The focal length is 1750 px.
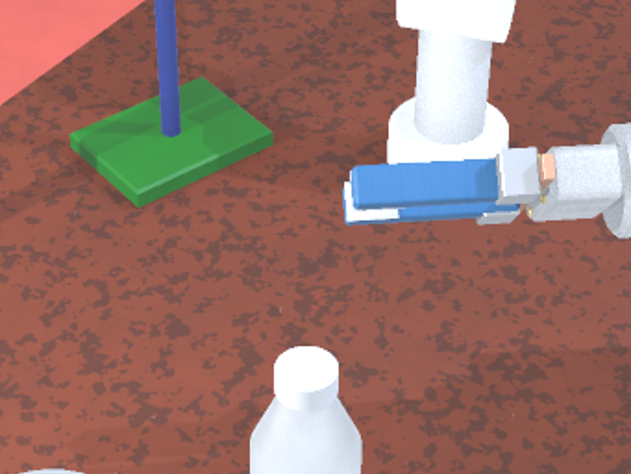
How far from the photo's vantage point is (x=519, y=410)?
1027mm

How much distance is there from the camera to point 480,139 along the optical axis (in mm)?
1166

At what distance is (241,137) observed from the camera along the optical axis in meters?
1.20

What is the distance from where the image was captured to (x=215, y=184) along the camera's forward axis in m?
1.18
